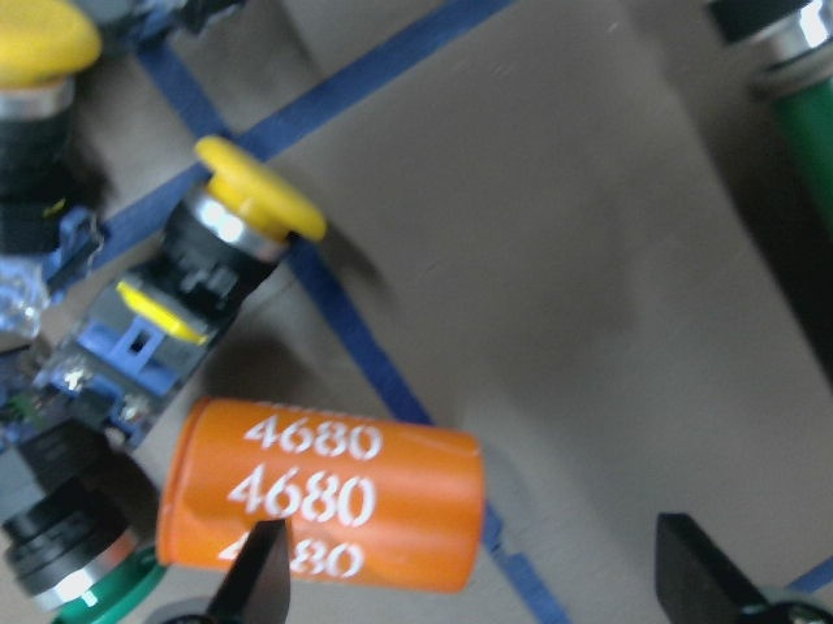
**Question:** Which side edge of the image does the orange cylinder @ (380, 497) fail to be nearer to than the yellow button @ (244, 185), right or left?
**Answer:** left

**Question:** Which side of the yellow button @ (244, 185) needs a block so the orange cylinder @ (380, 497) can't slide sideways into it, left or right, from the camera's view?
**Answer:** right

